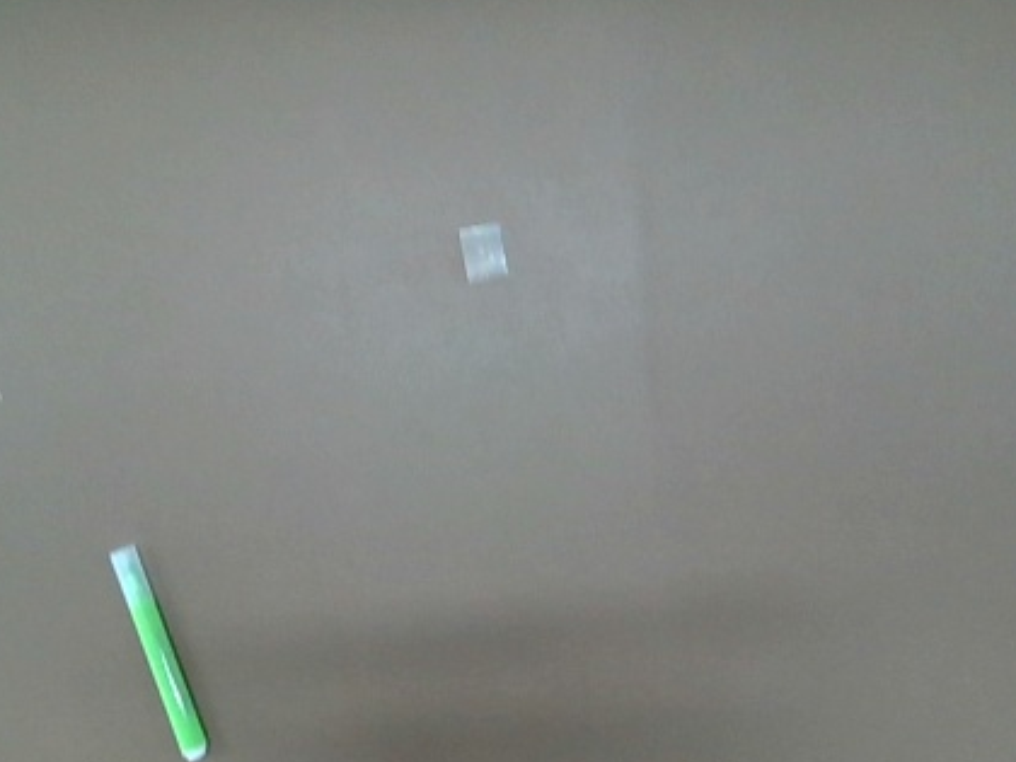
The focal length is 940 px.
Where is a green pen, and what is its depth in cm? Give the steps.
Pixel: (160, 651)
Edge pixels: (121, 547), (199, 758)
Apparent size = sqrt((199 - 121)**2 + (758 - 547)**2) = 225 px
Physical size ~ 13.5 cm
Distance from the camera = focal length * physical size / apparent size = 940 * 13.5 / 225 = 56.4 cm
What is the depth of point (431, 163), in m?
0.549
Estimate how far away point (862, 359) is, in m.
0.544
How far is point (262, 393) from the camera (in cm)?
55.7
